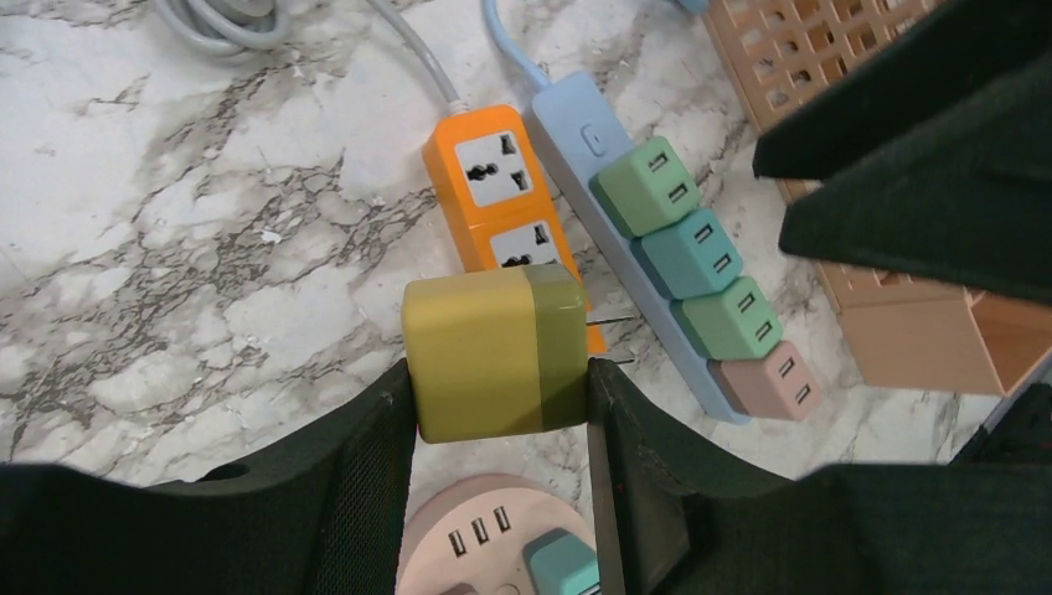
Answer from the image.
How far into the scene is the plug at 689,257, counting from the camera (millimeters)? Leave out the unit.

266

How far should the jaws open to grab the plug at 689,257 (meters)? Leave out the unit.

0.047

